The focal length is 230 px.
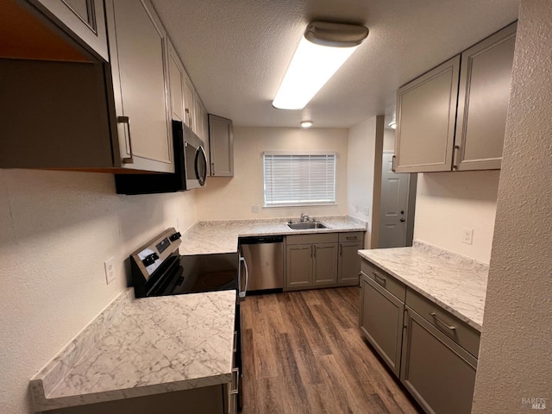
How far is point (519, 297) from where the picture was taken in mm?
606

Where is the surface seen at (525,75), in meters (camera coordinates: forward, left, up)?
(0.59, -0.65, 0.34)

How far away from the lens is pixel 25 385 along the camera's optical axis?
69cm

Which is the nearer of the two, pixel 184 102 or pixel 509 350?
pixel 509 350

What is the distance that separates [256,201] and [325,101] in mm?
1751

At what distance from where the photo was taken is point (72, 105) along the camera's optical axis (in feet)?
2.10

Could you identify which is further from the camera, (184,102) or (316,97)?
(316,97)

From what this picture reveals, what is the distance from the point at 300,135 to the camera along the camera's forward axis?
3512 mm

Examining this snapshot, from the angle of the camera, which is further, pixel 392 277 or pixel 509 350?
pixel 392 277

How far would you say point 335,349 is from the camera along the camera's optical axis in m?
2.08

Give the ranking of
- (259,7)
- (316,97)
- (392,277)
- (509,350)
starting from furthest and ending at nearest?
(316,97) → (392,277) → (259,7) → (509,350)

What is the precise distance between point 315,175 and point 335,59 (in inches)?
92.0

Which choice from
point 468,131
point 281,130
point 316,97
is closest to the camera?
point 468,131

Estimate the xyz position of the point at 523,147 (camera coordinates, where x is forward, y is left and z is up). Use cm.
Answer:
(60, -65, 15)

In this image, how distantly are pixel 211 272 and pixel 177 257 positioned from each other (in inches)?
16.4

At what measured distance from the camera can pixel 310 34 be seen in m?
1.14

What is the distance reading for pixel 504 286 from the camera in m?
0.65

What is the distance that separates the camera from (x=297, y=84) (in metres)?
1.69

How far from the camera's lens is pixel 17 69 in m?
0.62

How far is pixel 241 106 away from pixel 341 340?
2581mm

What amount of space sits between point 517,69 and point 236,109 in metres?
2.35

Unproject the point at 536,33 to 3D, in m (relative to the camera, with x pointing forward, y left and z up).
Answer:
(0.56, -0.64, 0.43)

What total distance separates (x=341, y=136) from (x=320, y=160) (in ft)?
1.63
